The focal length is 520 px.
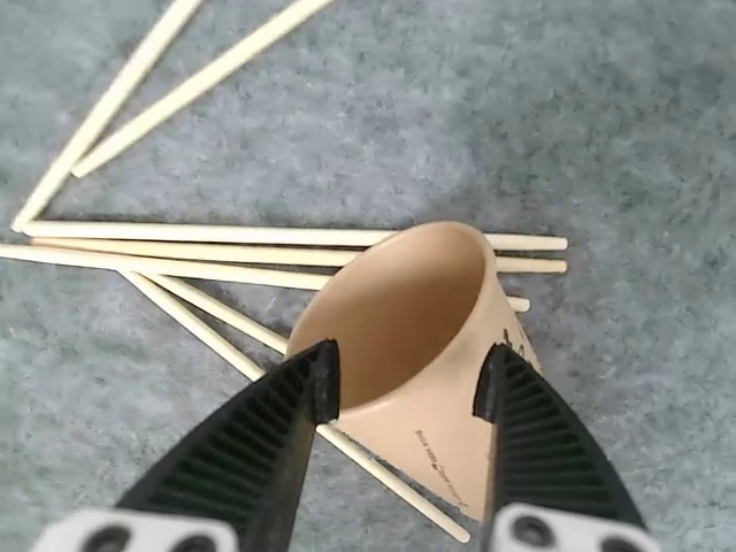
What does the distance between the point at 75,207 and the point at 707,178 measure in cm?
22.7

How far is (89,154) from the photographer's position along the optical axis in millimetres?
183

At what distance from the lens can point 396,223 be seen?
191mm

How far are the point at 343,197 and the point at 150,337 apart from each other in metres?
0.097

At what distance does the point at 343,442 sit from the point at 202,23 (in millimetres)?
167

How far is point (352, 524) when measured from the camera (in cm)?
24.3

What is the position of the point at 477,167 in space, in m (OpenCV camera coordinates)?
(0.040, -0.037, 0.184)

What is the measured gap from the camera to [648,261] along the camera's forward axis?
0.197 metres

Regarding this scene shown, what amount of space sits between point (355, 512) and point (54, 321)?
15.3 cm

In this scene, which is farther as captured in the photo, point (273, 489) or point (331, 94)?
point (331, 94)

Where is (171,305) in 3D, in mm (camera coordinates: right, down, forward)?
(-73, 13, 200)

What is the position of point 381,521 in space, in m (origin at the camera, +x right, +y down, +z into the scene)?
(0.008, 0.115, 0.242)

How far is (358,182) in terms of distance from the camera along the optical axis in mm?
186

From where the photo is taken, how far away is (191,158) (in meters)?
0.183

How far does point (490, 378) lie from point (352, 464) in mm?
132

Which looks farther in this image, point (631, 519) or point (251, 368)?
point (251, 368)

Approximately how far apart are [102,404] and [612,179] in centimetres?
22.0

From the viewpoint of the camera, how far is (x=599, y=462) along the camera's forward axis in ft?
0.295

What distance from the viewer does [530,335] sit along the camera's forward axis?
0.681 ft

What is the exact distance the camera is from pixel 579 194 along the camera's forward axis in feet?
0.614

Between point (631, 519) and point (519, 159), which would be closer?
point (631, 519)
